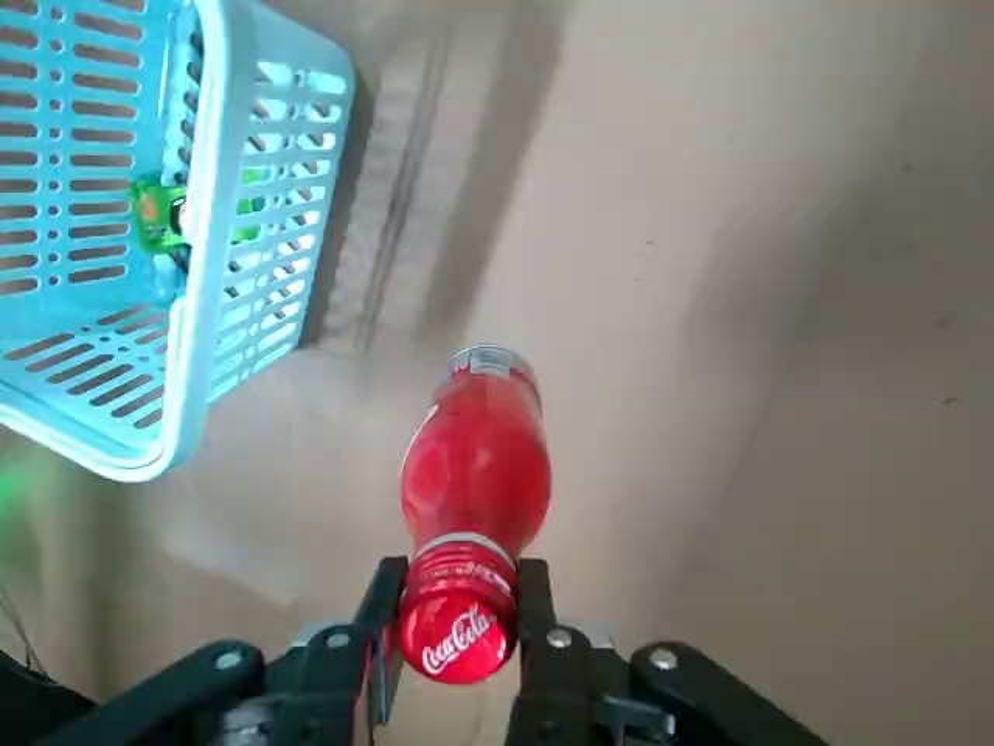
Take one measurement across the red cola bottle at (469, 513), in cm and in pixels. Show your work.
Actual span ≈ 4.2 cm
Opposite edges: (404, 513), (543, 515)
Apparent span = sqrt((543 - 404)^2 + (515 - 513)^2) = 139 px
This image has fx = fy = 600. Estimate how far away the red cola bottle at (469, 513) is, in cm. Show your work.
Depth = focal length * actual span / apparent span = 600 * 4.2 / 139 = 18.1 cm
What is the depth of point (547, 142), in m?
0.414
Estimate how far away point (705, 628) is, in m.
0.507
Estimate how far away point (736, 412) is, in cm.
43.8
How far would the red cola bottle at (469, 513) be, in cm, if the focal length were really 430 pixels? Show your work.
Depth = focal length * actual span / apparent span = 430 * 4.2 / 139 = 13.0 cm
